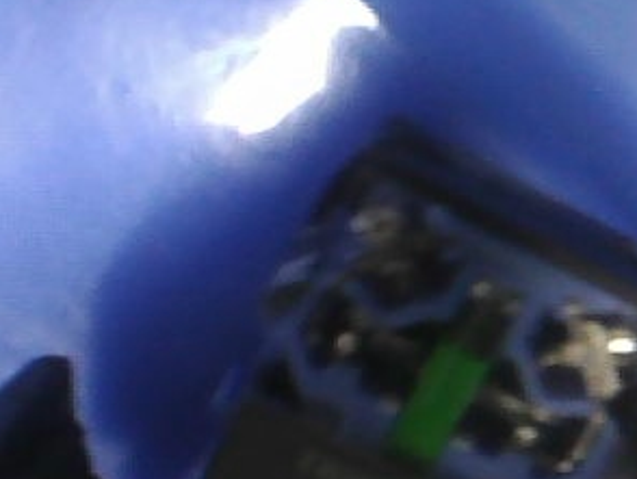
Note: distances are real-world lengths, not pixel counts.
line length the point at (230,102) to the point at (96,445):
47 mm
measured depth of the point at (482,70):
113 mm
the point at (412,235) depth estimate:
98 mm
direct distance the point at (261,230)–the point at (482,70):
32 mm
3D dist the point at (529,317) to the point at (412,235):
13 mm
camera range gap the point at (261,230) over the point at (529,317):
27 mm
